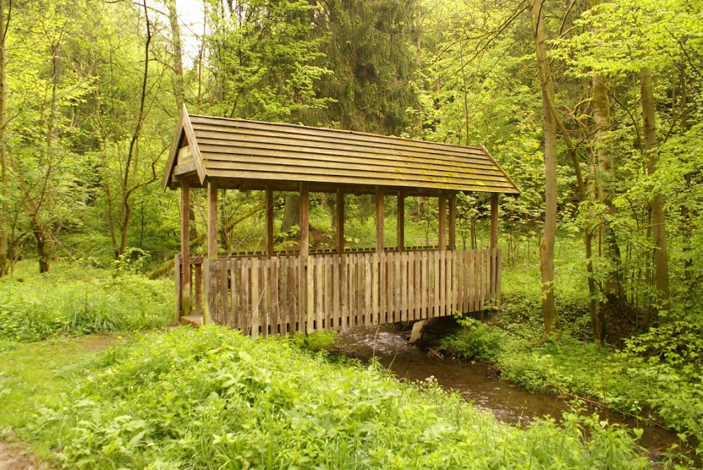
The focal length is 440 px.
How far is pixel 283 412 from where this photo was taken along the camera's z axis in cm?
345

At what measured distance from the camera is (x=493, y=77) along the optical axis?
14180 millimetres

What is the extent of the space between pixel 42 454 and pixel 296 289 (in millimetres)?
4425

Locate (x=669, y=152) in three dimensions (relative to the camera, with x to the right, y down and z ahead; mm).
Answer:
(5069, -1312, 6945)

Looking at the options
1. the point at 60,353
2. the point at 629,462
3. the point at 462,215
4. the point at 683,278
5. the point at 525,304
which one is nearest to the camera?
the point at 629,462

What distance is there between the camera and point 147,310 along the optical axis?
8.77 m

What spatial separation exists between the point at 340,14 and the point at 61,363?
1233cm

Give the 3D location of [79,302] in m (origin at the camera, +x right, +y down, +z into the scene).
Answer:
(-4.90, 1.21, 7.85)

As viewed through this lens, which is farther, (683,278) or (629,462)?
(683,278)

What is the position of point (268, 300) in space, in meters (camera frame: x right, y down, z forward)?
(-1.36, 1.08, 7.14)

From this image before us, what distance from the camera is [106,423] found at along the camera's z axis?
343cm

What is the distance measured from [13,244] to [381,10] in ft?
41.3

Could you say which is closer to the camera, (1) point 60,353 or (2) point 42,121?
(1) point 60,353

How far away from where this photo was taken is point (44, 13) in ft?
36.3

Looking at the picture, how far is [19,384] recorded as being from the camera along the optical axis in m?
4.73

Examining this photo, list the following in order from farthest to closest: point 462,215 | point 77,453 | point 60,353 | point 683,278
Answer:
1. point 462,215
2. point 683,278
3. point 60,353
4. point 77,453

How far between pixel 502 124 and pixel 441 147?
664 centimetres

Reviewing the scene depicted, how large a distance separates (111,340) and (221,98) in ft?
28.5

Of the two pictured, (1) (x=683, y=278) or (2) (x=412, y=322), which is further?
(2) (x=412, y=322)

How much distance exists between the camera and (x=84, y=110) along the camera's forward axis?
61.2 feet

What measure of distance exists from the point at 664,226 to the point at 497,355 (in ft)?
12.7

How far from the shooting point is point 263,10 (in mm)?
13148

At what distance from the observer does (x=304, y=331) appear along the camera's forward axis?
7543mm
